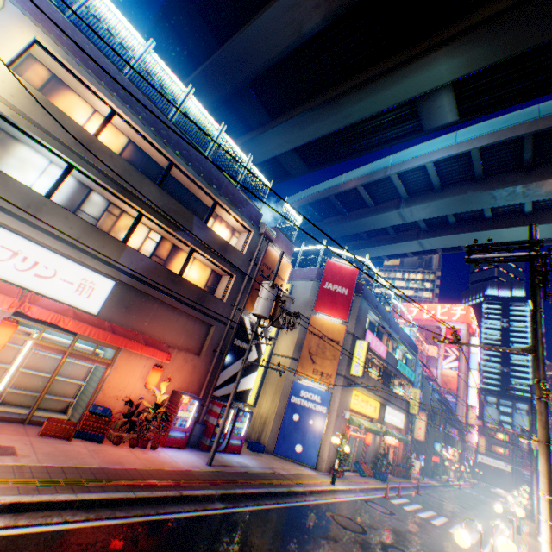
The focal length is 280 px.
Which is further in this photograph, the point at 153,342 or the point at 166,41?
the point at 166,41

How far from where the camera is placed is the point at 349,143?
25891mm

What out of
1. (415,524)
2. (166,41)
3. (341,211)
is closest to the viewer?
(415,524)

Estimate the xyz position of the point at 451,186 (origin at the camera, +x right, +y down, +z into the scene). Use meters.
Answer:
(15.83, -8.05, 24.89)

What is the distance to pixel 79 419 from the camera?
10008 mm

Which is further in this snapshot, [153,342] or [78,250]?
[153,342]

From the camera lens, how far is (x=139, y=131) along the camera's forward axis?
11.8 m

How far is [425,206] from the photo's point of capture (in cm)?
2608

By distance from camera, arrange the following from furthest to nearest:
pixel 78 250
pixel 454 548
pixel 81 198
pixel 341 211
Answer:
1. pixel 341 211
2. pixel 454 548
3. pixel 81 198
4. pixel 78 250

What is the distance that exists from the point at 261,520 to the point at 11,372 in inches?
393

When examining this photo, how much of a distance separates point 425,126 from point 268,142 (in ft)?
44.3

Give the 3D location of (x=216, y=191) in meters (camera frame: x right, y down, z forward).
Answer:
(-3.15, -4.46, 14.49)

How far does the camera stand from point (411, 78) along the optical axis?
18.2m

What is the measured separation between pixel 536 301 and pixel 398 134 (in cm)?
2122

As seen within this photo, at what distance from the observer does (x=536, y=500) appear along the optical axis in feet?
61.6

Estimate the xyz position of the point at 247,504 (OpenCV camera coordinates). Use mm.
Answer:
(-951, 7538, 9086)

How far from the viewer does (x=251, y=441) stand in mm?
16109

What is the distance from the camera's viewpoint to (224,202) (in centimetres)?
1489

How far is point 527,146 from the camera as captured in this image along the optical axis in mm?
19953

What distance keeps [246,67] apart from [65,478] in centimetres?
2524

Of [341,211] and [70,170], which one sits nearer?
[70,170]

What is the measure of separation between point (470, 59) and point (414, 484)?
3173 centimetres

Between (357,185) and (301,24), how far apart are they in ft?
47.5
